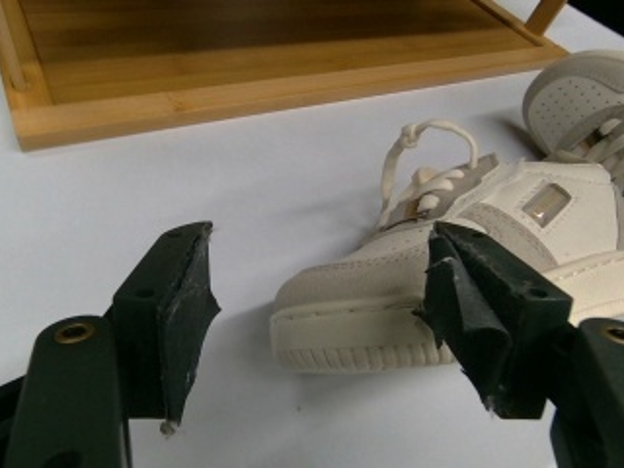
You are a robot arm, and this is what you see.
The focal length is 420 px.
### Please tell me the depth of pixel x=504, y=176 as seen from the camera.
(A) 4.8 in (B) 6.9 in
B

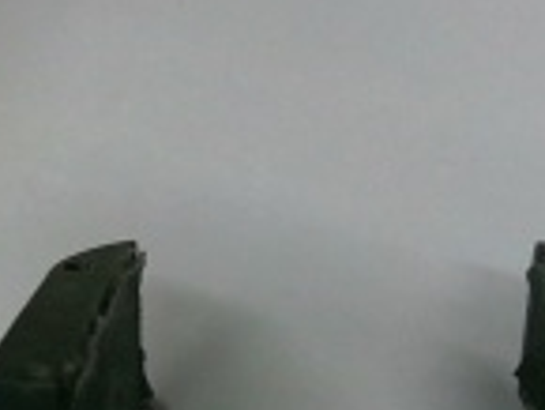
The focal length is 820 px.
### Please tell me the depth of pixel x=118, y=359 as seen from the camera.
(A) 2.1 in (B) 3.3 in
B

